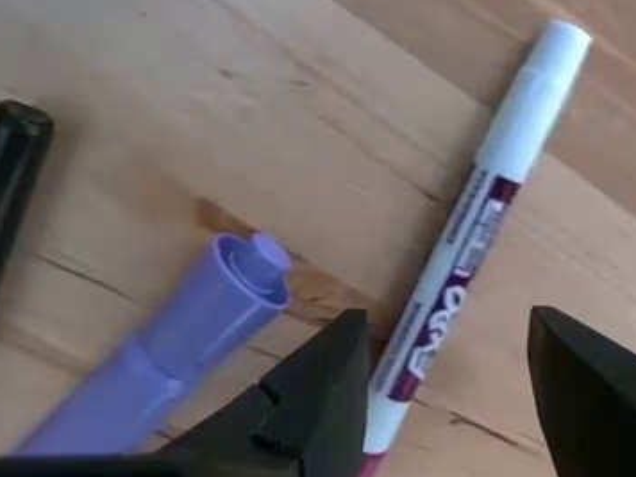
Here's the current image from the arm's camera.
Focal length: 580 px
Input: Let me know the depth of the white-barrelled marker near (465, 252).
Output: 4.1 inches
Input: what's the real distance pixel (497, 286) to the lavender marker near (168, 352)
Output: 2.5 inches
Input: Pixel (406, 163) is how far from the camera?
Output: 4.3 inches
